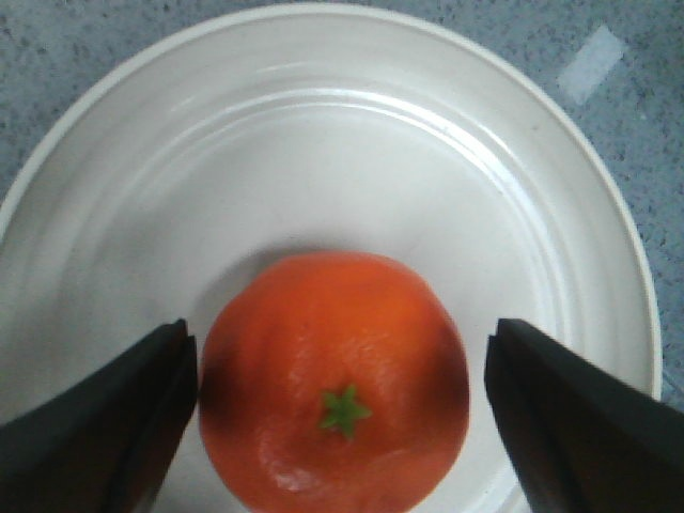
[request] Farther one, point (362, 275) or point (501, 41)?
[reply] point (501, 41)
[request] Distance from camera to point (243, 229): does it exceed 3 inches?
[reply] yes
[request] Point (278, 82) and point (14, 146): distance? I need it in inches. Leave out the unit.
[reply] 3
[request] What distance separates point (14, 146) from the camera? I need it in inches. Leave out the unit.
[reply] 6
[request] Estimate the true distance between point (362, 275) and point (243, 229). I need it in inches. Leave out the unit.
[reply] 2
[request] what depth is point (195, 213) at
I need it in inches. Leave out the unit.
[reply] 7
